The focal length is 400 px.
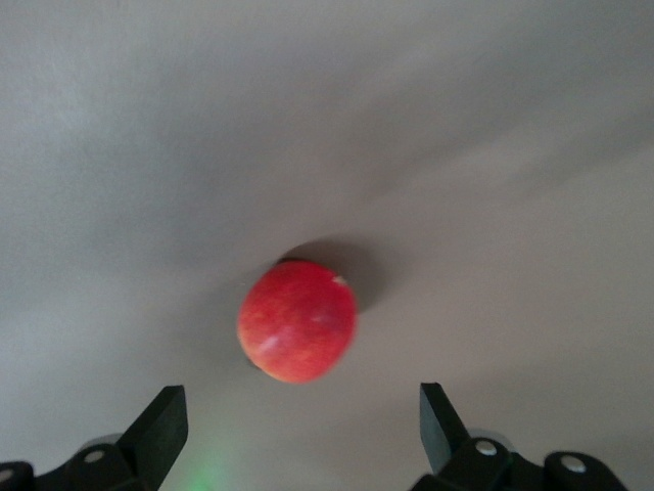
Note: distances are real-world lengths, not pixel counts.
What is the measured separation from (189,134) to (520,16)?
7.23 inches

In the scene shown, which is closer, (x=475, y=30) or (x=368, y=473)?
(x=475, y=30)

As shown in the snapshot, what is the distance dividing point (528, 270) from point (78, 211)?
307 mm

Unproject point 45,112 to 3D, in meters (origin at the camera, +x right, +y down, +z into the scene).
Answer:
(-0.157, -0.075, 0.217)

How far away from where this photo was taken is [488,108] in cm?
21.5

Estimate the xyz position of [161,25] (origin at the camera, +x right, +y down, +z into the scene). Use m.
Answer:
(-0.084, -0.111, 0.196)

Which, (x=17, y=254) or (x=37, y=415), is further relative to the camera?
(x=37, y=415)

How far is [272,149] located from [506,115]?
0.437 feet

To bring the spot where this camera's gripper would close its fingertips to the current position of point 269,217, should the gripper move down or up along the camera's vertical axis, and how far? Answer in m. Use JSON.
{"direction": "up", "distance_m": 0.079}

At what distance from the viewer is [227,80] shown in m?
0.21

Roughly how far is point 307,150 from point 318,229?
55 millimetres

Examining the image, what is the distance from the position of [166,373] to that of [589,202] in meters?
0.35

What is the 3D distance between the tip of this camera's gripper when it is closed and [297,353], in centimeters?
7.2

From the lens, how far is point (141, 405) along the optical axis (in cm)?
37.6

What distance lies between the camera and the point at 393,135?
22.5 cm

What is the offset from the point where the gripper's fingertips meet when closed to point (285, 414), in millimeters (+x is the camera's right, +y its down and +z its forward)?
(-32, 103, 219)

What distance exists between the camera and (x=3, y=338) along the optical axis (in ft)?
1.06

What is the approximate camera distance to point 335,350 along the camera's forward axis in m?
0.24

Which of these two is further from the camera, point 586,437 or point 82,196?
point 586,437

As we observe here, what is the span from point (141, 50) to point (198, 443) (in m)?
0.37

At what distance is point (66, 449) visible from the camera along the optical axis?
1.386 ft

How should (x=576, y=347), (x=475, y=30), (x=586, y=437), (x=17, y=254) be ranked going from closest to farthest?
(x=475, y=30) < (x=17, y=254) < (x=576, y=347) < (x=586, y=437)

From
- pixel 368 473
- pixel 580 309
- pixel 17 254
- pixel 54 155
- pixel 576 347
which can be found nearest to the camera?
pixel 54 155

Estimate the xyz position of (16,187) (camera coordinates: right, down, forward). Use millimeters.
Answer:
(-194, -37, 243)

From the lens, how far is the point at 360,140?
227 mm

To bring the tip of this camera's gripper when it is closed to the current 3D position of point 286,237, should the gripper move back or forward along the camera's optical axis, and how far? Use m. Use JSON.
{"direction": "forward", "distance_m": 0.103}

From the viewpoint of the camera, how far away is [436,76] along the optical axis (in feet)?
0.68
